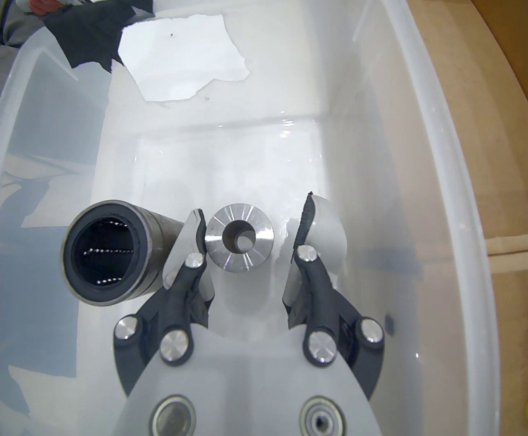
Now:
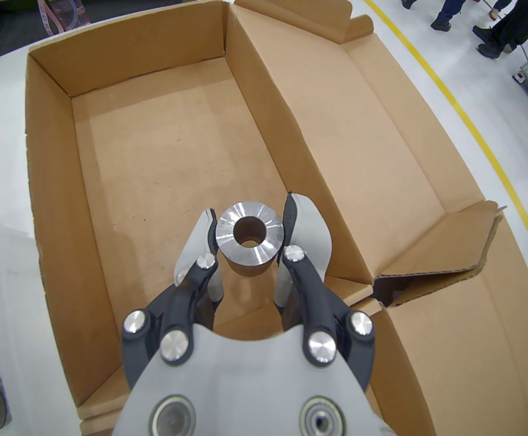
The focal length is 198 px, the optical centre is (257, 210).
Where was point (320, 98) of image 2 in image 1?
out of view
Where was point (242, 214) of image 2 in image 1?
moved
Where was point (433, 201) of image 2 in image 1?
out of view
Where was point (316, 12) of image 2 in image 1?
out of view
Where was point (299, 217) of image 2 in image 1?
moved
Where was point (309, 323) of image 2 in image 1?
on the gripper
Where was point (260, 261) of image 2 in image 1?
moved
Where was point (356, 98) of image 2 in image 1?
out of view
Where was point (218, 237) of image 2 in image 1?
moved
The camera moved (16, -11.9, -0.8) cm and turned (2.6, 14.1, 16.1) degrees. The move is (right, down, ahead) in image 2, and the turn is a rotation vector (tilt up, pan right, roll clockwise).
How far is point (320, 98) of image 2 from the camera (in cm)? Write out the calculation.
In image 1: out of view, so can't triangulate
Depth ≈ 19.5 cm
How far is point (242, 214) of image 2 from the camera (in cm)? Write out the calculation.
In image 1: it moved, so can't triangulate
Depth ≈ 11.3 cm
